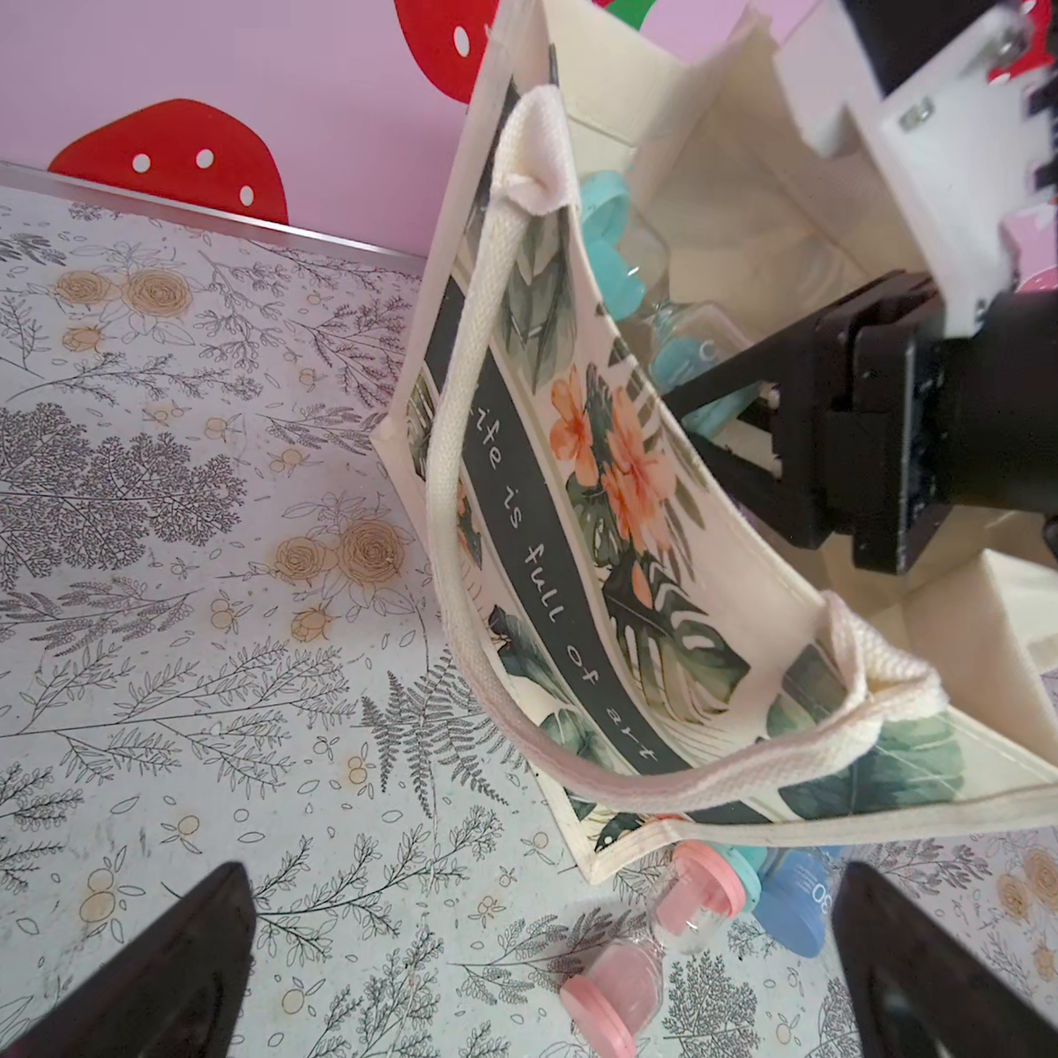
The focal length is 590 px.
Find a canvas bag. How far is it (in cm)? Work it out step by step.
Position in the image: (705, 703)
Edges: (476, 86), (906, 837)
Size in pixels = √((906 − 476)² + (837 − 86)²) = 865 px
Actual size ≈ 28.4 cm
Depth = focal length × actual size / size in pixels = 590 × 28.4 / 865 = 19.4 cm
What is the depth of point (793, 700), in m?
0.15
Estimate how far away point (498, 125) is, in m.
0.21
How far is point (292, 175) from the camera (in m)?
0.44
